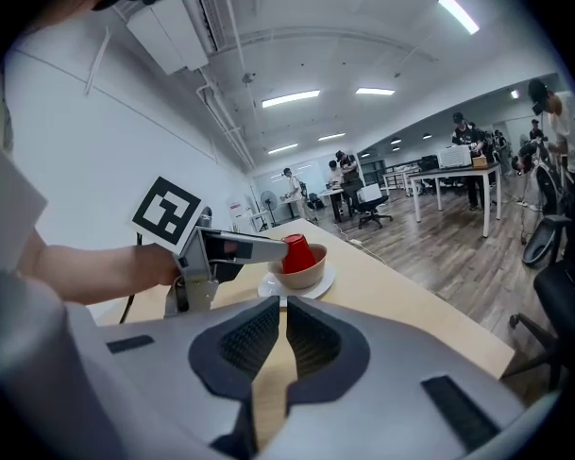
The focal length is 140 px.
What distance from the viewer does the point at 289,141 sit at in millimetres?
4968

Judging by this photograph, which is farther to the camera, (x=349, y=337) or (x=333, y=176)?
(x=333, y=176)

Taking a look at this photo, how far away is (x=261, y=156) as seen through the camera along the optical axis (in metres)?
5.192

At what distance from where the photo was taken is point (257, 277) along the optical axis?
0.354 meters

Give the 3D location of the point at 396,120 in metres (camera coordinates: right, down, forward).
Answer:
(3.280, -3.257, 3.016)

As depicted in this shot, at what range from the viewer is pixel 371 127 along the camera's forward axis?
3.966m

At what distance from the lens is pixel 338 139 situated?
4.857 meters

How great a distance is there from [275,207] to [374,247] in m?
4.019

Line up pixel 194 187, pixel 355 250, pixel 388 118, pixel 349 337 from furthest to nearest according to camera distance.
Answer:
pixel 388 118
pixel 194 187
pixel 355 250
pixel 349 337

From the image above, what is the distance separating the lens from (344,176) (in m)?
3.097

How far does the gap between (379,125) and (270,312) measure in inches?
231.73

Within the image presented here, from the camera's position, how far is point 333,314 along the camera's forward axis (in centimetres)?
7.4

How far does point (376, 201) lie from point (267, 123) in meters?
4.049

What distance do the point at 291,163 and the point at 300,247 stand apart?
557.2 cm

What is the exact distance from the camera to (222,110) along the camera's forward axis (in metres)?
1.963

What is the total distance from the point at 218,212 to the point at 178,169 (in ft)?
3.100

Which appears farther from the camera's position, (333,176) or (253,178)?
(253,178)

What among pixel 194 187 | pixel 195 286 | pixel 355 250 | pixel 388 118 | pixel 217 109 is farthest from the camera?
pixel 388 118

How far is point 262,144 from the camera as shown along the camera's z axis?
4.985 m

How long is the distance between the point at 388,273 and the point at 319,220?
393.7cm

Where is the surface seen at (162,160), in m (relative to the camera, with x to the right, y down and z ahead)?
(-1.225, -0.685, 1.041)

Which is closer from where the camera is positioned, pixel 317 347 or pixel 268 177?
pixel 317 347

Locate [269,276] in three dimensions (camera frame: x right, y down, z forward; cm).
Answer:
(-4.1, 10.7, 31.9)
